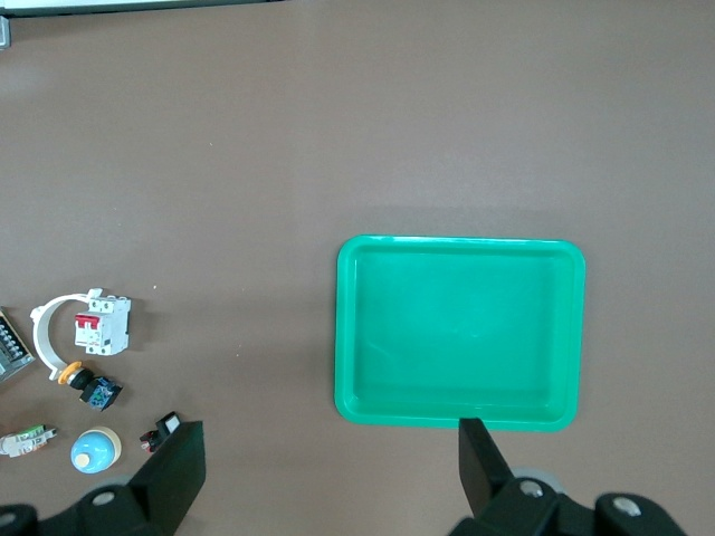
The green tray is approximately 13in in width.
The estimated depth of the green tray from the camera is 24in.
